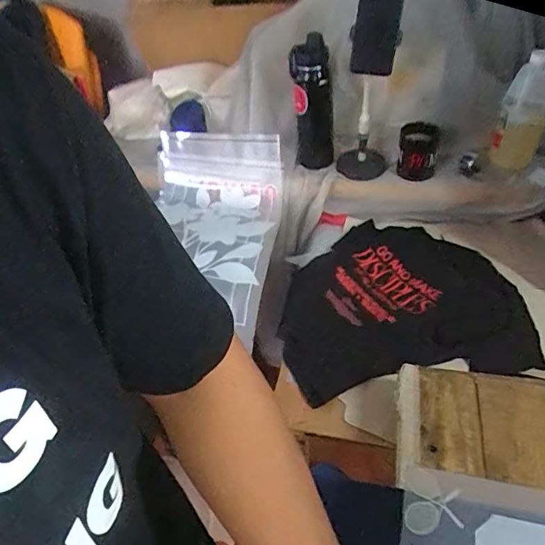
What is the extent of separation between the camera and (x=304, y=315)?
102.6 cm

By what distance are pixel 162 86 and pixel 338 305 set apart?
0.770m

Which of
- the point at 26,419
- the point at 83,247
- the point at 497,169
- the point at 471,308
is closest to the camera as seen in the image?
the point at 26,419

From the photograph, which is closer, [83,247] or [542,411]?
[83,247]

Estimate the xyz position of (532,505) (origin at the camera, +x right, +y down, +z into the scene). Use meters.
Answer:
(0.230, 0.205, 0.426)

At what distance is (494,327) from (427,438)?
28.7 centimetres

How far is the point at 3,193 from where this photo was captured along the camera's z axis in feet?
0.627

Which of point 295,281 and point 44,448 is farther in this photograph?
point 295,281

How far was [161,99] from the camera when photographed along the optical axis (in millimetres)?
1241

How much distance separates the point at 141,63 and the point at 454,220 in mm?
933

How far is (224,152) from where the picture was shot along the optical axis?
3.781ft

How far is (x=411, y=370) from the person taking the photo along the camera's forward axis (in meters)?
0.723

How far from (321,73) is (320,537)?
34.34 inches

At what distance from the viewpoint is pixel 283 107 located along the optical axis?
1058mm

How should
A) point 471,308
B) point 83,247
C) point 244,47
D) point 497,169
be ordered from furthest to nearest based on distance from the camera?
point 244,47 → point 497,169 → point 471,308 → point 83,247

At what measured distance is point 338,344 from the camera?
0.926 m

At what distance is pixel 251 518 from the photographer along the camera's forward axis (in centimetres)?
33.5

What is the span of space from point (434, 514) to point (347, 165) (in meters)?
0.879

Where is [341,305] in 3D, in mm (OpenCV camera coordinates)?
(136, 65, 945)

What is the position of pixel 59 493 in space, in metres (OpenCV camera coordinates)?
(-0.095, 0.099, 0.216)

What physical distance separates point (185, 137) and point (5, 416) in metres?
1.106

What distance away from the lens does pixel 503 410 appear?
2.141 feet
